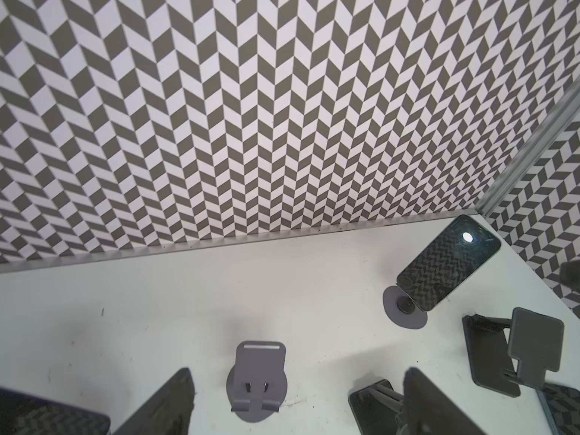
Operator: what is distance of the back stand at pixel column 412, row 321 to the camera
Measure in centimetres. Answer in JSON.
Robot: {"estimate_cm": 44.1}
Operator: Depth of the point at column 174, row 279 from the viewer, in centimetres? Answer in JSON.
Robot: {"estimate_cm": 45.4}
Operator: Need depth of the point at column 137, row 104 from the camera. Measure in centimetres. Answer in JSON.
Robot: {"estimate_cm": 35.2}
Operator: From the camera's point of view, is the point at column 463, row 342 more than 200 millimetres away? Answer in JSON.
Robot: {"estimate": true}
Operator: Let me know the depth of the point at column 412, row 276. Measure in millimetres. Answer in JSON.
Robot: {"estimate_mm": 413}
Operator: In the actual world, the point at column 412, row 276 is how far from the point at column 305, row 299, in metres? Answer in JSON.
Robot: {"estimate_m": 0.189}
